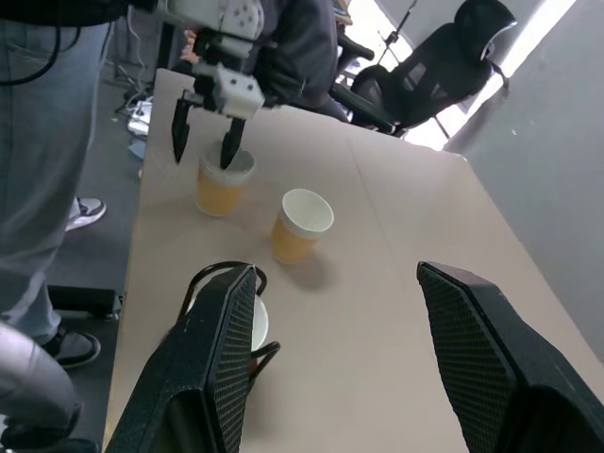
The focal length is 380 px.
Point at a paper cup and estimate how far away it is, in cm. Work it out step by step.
Pixel: (305, 217)
Edges: (272, 253), (319, 196)
Size in pixels = sqrt((319 - 272)^2 + (253 - 196)^2) = 74 px
Real size: about 10.0 cm
Distance = focal length * real size / size in pixels = 380 * 10.0 / 74 = 51.4 cm
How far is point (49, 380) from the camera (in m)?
0.53
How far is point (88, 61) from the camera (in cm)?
53.2
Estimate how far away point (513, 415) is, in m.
0.06
